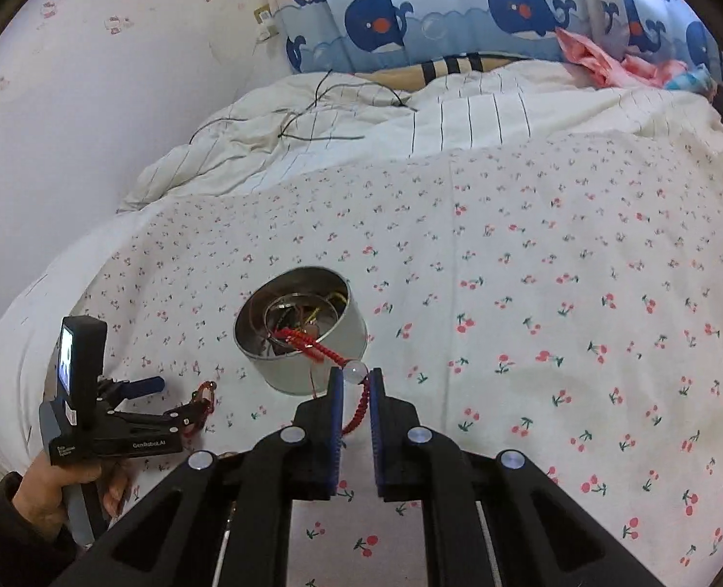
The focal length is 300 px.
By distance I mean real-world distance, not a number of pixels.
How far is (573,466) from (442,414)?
88mm

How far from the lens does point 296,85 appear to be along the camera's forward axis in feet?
2.64

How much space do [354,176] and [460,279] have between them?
0.975ft

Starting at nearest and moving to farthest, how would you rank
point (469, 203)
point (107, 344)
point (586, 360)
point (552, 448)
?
point (552, 448) < point (586, 360) < point (469, 203) < point (107, 344)

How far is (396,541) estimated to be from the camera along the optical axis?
0.12 metres

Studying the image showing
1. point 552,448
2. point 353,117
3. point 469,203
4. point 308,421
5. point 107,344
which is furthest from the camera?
point 353,117

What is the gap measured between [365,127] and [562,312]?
624 mm

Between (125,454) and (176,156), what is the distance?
0.74 m

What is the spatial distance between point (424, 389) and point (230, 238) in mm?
390

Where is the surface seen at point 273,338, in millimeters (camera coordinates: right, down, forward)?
(-69, 35, 227)

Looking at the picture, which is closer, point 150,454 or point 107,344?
point 150,454

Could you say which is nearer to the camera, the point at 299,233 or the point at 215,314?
the point at 215,314

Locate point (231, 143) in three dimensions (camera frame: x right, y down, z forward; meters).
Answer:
(-0.361, -0.423, 0.704)

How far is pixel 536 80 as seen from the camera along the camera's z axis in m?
0.54

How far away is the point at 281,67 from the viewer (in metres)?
0.84

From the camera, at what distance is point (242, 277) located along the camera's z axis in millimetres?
345

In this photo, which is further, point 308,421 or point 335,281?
point 335,281

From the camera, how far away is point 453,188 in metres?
0.33

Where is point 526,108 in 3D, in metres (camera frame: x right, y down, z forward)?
(0.309, -0.349, 0.416)

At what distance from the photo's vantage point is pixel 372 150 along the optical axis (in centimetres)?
51.5

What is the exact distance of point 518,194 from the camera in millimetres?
290

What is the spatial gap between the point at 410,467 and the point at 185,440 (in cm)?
24.1

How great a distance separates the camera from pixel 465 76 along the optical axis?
639mm
